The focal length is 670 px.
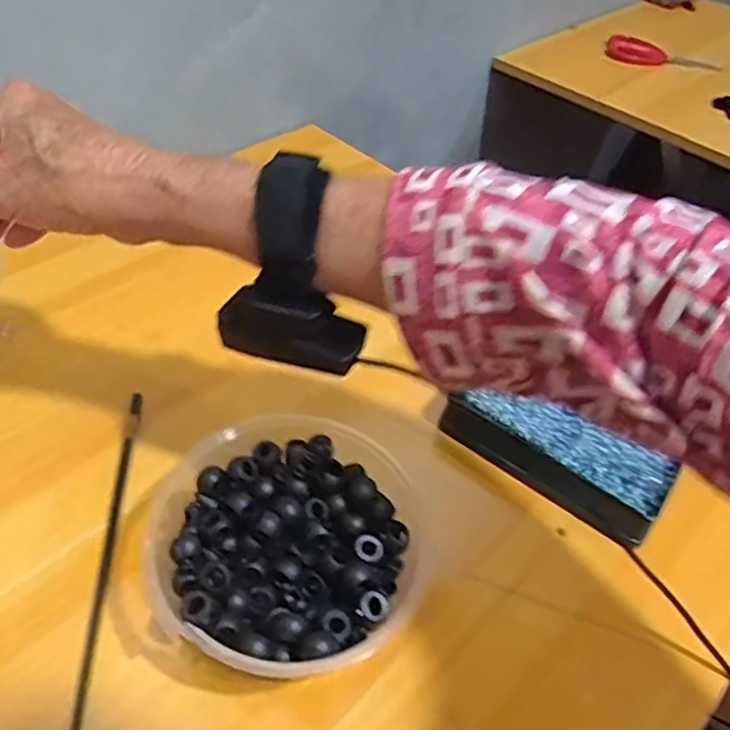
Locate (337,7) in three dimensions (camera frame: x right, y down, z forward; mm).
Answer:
(-30, -383, 697)

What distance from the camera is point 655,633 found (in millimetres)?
396

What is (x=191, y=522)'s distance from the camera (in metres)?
0.370

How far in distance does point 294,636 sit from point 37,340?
11.65 inches

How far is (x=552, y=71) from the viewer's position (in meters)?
0.937

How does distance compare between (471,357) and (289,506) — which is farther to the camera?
(289,506)

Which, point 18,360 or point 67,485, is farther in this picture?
point 18,360

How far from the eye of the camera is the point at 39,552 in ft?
1.249

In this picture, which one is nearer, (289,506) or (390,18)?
(289,506)

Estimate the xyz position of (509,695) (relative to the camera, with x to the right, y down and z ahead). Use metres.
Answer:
(0.075, 0.172, 0.367)

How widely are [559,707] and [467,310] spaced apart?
22.7cm

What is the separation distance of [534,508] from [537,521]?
10 mm

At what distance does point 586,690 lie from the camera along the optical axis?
371 mm

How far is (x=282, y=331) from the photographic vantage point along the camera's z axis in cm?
32.4

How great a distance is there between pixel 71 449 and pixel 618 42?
100.8 centimetres

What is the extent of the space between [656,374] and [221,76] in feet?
1.772

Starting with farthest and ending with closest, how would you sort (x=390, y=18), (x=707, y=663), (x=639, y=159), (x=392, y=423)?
1. (x=639, y=159)
2. (x=390, y=18)
3. (x=392, y=423)
4. (x=707, y=663)

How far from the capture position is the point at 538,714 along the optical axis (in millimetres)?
362

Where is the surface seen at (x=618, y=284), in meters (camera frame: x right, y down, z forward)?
(0.092, -0.030, 0.248)

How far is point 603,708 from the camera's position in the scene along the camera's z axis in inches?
14.36

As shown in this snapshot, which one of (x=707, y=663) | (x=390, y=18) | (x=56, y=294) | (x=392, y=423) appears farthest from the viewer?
(x=390, y=18)

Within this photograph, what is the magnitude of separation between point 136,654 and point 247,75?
0.542m

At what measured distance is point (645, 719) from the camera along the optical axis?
1.186ft
